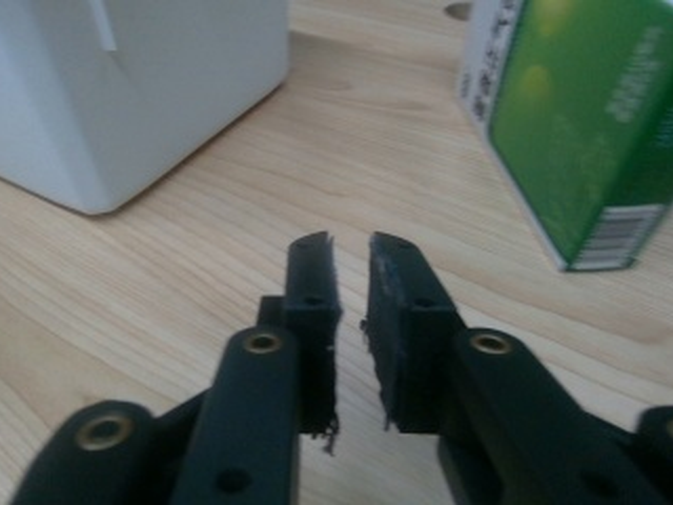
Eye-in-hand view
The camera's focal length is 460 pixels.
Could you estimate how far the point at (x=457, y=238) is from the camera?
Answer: 19.4 cm
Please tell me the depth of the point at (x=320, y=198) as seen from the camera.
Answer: 20.9 cm
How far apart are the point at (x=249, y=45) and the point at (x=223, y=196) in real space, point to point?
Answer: 8.4 cm
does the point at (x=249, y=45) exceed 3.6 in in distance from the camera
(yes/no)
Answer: Yes
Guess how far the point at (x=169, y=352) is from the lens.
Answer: 15.1 cm
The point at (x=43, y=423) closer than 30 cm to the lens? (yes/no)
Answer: Yes
